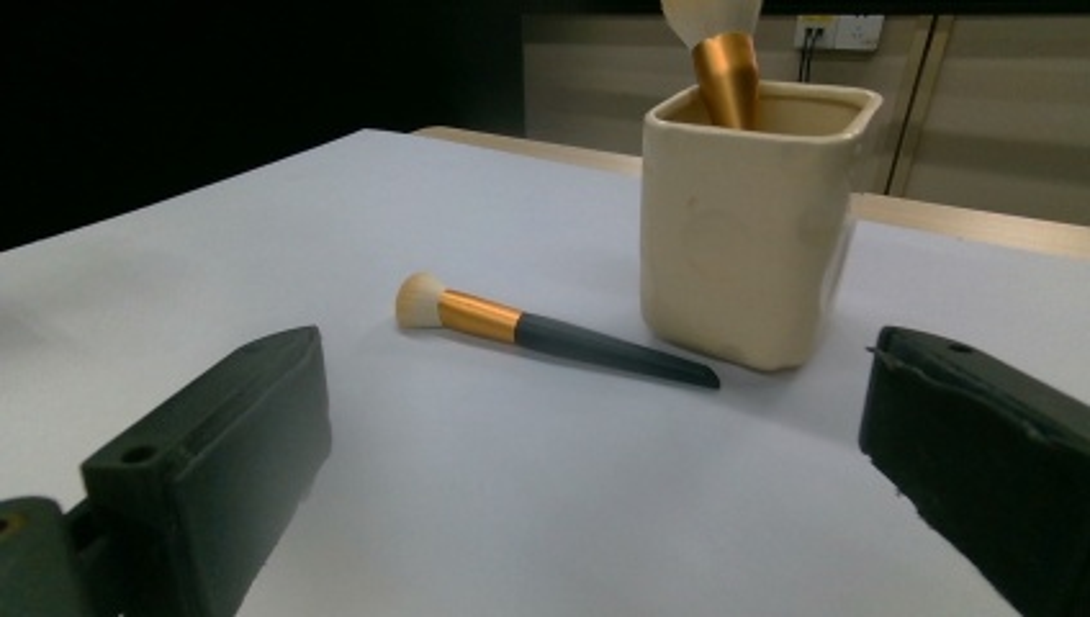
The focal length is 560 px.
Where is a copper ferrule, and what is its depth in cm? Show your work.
Pixel: (723, 57)
Endpoints: (701, 87), (756, 76)
Size in the image = sqrt((756 - 701)**2 + (87 - 76)**2) = 56 px
Actual size ~ 2.4 cm
Depth = focal length * actual size / size in the image = 560 * 2.4 / 56 = 24.0 cm
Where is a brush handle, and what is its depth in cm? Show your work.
Pixel: (546, 335)
Endpoints: (515, 327), (717, 378)
Size in the image = sqrt((717 - 515)**2 + (378 - 327)**2) = 208 px
Actual size ~ 9.7 cm
Depth = focal length * actual size / size in the image = 560 * 9.7 / 208 = 26.1 cm
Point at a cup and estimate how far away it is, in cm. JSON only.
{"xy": [746, 222], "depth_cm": 21.5}
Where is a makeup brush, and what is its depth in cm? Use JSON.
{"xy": [433, 307], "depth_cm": 29.3}
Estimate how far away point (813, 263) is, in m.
0.21
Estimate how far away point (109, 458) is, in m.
0.05
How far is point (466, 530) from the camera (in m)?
0.20
